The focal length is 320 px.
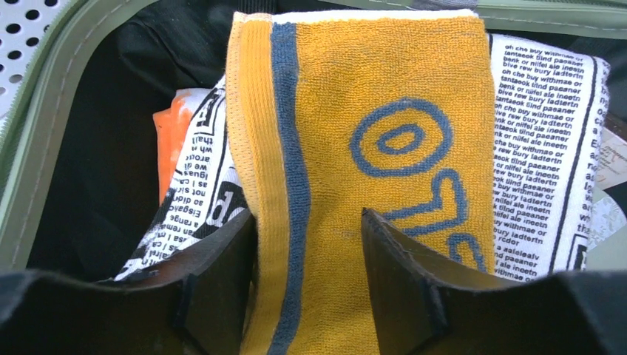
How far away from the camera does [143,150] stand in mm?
203

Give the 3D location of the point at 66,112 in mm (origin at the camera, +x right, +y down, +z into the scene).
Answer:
(-120, -32, 155)

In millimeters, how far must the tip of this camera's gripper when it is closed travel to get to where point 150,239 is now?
88

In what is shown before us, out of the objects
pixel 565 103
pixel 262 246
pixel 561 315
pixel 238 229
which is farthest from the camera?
pixel 565 103

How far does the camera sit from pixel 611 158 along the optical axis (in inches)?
8.41

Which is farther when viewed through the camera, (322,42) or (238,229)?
(322,42)

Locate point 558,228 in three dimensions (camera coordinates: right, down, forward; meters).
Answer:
(0.118, 0.024, 0.152)

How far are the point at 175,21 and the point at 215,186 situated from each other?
0.318ft

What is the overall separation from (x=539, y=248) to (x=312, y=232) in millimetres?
110

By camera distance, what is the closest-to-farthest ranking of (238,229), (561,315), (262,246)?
(561,315)
(238,229)
(262,246)

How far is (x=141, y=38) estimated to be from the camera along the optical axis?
17.7 centimetres

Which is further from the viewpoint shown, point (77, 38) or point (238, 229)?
point (77, 38)

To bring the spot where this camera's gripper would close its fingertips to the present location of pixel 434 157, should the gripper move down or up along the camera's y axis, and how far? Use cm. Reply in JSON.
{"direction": "up", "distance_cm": 2.7}

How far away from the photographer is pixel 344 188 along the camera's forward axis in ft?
0.487

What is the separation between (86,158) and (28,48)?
12.0 centimetres

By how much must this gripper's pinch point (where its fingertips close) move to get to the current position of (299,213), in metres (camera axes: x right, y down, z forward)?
(-0.004, -0.001, -0.006)

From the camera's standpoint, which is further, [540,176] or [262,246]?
[540,176]

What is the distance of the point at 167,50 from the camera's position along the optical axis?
0.612ft

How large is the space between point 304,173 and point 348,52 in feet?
0.196

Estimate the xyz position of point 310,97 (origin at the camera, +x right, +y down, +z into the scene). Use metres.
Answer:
(-0.001, -0.037, 0.145)

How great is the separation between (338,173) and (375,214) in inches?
1.09

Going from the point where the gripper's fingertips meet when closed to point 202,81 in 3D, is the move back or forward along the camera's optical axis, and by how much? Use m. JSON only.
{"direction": "forward", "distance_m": 0.061}

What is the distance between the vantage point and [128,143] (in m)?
0.193

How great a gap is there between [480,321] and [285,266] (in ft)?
0.331

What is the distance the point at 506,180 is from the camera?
0.160 m

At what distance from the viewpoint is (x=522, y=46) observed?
0.164m

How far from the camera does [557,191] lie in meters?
0.154
